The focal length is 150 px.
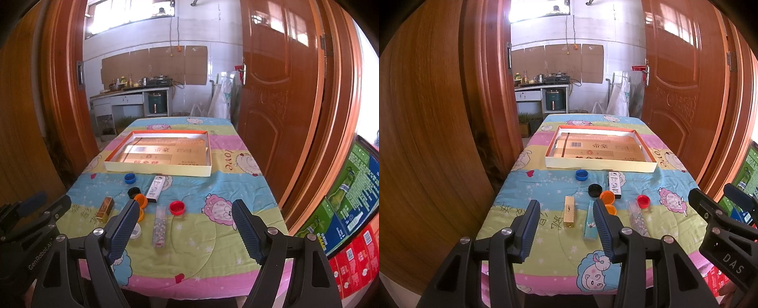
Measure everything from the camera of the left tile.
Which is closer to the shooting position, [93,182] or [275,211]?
[275,211]

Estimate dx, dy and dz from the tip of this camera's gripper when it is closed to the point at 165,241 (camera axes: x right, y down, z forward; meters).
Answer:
(-0.037, 0.099, 0.094)

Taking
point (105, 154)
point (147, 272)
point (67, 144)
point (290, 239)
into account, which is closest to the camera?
point (290, 239)

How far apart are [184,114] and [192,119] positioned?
150.7 centimetres

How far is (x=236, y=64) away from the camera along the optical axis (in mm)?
1824

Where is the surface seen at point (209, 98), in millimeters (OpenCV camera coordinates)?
(349, -1008, 2136)

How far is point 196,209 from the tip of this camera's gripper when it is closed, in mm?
165

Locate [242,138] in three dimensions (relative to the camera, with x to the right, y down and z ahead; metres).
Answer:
(0.469, -0.201, 1.157)

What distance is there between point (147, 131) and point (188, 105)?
1.843 meters

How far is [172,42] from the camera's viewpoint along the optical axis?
1668 mm

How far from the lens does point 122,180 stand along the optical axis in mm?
354

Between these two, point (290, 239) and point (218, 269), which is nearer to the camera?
point (290, 239)

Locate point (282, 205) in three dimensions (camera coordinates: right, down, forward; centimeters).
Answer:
(50.8, 22.9, 63.4)

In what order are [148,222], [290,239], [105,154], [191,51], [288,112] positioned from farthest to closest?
[191,51] → [288,112] → [105,154] → [148,222] → [290,239]

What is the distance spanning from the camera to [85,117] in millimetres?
384

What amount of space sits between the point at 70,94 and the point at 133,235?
41.7 centimetres

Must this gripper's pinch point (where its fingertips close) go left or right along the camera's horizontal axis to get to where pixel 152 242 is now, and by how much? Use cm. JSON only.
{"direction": "left", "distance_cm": 5.6}

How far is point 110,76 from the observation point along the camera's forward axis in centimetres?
194.6

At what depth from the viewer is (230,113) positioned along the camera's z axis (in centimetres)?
170.3

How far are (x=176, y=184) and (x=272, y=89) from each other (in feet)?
2.375

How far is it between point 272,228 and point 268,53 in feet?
3.035

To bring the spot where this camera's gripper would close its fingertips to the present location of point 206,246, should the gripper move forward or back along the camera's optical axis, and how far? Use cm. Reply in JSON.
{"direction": "forward", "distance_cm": 8.5}

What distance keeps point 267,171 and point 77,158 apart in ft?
2.996

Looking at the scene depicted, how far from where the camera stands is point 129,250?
201 mm

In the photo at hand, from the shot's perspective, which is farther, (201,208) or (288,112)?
(288,112)

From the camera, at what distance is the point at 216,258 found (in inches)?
7.66

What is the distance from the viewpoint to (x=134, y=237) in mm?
223
